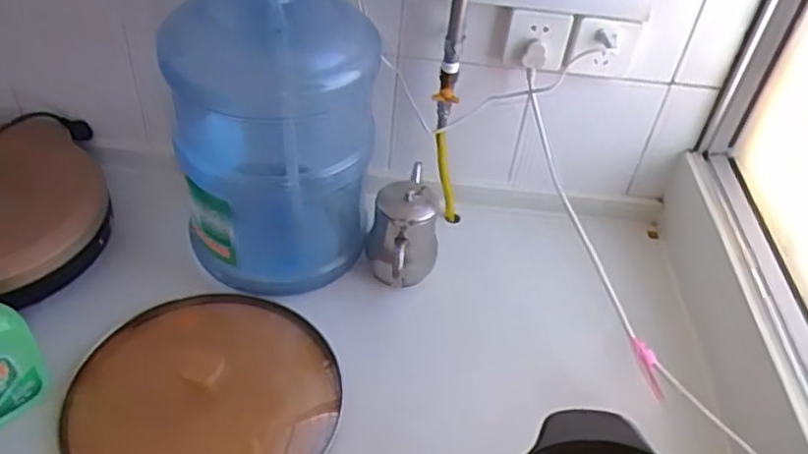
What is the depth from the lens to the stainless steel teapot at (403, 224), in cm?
94.3
